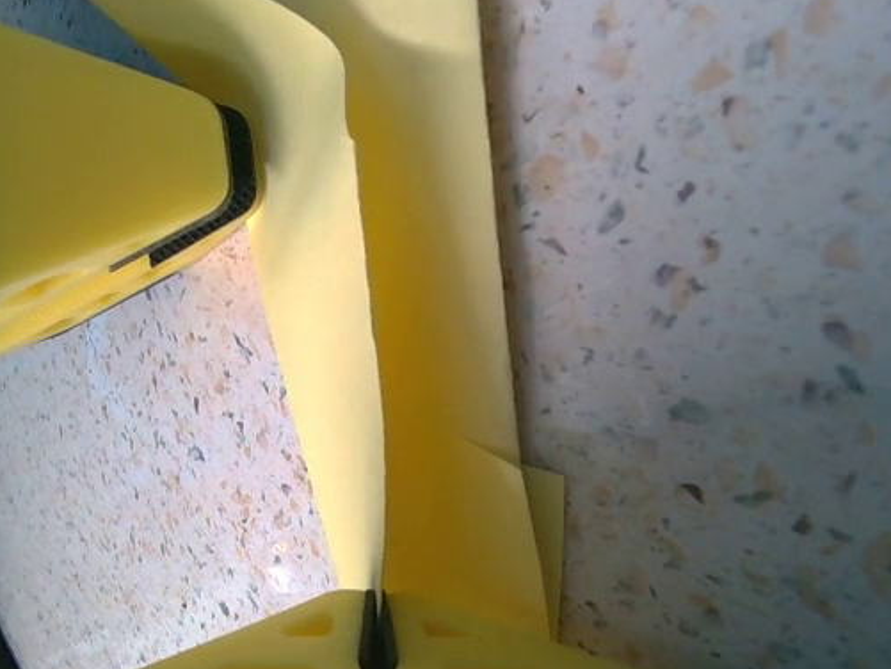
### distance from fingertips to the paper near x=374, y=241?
51 mm

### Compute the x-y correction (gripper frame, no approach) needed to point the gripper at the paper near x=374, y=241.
1 mm to the left, then 47 mm up

